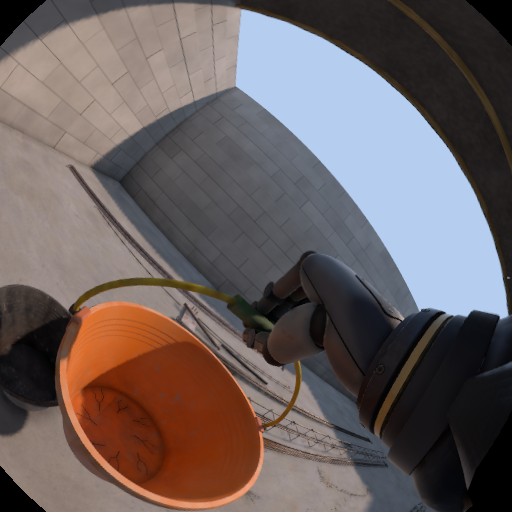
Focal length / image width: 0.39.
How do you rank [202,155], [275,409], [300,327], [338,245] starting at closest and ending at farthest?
[300,327] → [275,409] → [202,155] → [338,245]

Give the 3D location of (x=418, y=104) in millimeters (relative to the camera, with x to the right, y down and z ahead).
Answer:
(1223, -1140, 820)

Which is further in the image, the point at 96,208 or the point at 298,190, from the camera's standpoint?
the point at 298,190

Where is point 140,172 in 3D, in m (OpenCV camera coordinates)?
(-1.674, -1.210, 2.379)

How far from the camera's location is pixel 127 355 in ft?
0.838

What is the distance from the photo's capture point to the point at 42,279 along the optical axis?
1.407ft

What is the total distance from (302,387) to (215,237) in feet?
7.086

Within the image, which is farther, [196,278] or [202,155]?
[202,155]

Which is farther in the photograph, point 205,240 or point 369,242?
point 369,242

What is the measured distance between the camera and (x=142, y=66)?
3.430 ft

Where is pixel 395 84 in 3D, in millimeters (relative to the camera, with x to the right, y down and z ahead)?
(1055, -1297, 832)

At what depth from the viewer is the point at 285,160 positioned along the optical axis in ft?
8.585

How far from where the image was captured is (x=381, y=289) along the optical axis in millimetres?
2976

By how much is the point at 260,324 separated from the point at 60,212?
4.339ft

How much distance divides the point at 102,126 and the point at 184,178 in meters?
1.339

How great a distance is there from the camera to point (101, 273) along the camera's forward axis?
0.820 meters

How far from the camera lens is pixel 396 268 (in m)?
2.991

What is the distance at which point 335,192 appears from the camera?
2.740m

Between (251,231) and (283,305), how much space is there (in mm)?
2487

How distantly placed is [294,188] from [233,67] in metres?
2.086

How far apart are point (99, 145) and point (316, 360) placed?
14.148 ft

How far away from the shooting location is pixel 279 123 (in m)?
2.559

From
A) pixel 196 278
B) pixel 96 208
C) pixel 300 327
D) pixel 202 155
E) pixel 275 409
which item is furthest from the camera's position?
pixel 202 155
